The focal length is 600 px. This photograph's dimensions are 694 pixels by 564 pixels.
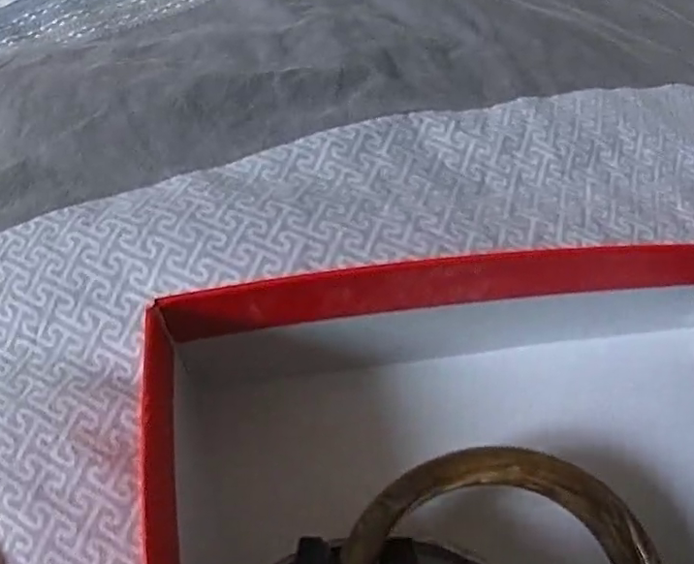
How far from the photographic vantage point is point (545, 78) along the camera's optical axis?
0.229 m

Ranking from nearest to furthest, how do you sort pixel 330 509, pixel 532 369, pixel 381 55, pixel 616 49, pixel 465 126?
pixel 330 509 < pixel 532 369 < pixel 465 126 < pixel 381 55 < pixel 616 49

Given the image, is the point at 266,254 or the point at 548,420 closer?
the point at 548,420

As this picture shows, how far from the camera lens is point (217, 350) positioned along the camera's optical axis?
129 millimetres

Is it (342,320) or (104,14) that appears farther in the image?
(104,14)

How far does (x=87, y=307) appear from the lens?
0.154 meters

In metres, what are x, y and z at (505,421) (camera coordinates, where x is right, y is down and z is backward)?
(0.039, 0.033, -0.139)

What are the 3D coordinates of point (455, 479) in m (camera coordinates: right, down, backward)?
(0.022, 0.040, -0.116)

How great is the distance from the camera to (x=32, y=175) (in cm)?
19.0

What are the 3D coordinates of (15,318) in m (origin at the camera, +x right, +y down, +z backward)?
(-0.095, 0.007, -0.152)

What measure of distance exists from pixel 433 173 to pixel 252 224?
0.194ft

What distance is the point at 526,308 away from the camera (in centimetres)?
13.9

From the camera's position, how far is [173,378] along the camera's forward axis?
0.119 m

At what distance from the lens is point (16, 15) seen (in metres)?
0.298

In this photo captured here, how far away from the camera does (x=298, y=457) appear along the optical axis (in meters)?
0.131

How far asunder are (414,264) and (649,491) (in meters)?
0.082

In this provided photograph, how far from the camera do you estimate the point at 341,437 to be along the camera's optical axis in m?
0.134

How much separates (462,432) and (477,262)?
4.2 cm

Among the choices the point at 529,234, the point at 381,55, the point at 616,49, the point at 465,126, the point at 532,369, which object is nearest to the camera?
the point at 532,369

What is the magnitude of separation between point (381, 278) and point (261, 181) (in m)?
0.073

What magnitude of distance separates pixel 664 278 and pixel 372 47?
15.4 cm

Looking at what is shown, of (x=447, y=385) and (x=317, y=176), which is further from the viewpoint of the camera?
(x=317, y=176)

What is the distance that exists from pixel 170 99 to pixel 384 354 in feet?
0.447
